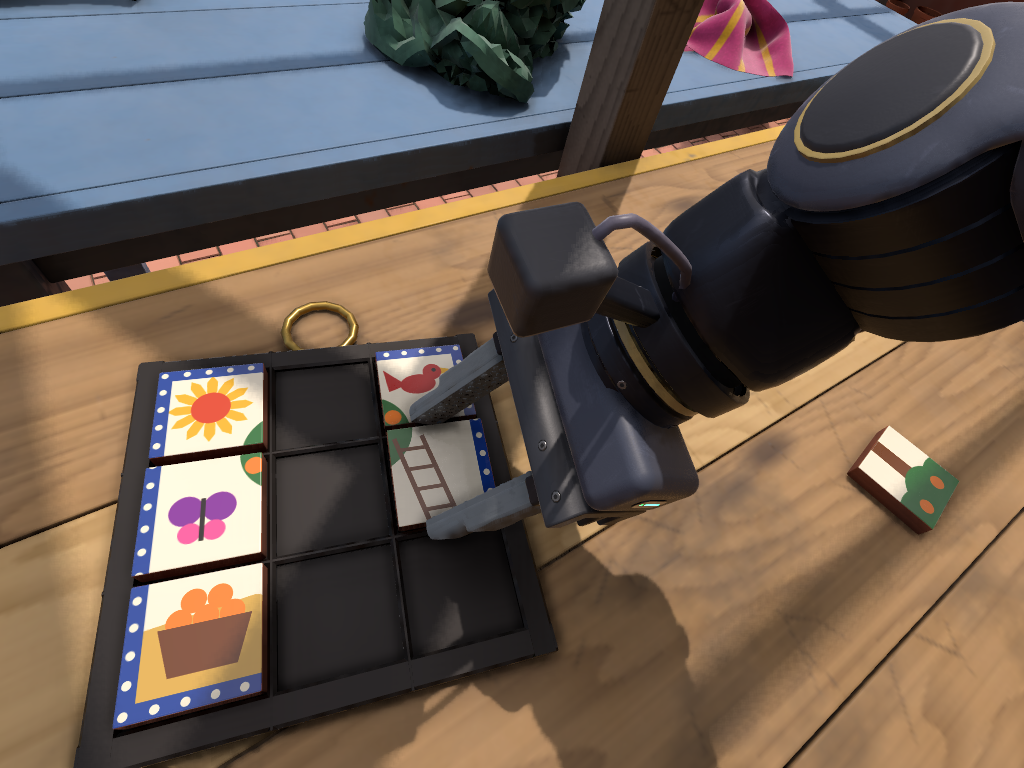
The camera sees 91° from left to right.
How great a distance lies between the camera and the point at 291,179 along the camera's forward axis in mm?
435

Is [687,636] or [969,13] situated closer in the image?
[969,13]

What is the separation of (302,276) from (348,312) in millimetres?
52

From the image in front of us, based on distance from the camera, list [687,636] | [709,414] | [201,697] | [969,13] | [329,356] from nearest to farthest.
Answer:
[969,13], [709,414], [201,697], [687,636], [329,356]

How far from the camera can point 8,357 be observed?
29.5cm

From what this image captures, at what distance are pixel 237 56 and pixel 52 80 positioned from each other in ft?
0.516

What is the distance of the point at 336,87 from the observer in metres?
0.512

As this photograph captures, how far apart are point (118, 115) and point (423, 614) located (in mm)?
486

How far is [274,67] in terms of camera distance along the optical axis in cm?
51.3

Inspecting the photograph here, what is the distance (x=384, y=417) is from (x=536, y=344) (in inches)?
5.01

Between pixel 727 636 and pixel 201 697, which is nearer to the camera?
pixel 201 697

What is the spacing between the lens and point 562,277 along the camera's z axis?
0.113 metres

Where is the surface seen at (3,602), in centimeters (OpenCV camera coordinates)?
(-23.2, 10.0, 23.0)

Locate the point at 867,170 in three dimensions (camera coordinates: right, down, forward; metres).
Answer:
(0.086, -0.052, 0.122)

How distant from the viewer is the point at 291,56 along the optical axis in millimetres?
530

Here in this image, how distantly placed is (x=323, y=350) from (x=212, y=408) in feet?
0.237

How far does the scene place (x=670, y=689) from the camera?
0.257m

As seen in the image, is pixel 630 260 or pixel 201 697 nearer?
pixel 630 260

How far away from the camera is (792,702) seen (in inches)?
10.36

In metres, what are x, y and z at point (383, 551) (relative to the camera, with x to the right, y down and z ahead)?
(-0.068, 0.089, 0.267)

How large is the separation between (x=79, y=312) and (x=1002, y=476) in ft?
2.137

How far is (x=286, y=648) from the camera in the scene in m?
0.235

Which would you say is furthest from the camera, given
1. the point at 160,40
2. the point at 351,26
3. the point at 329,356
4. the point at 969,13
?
the point at 351,26
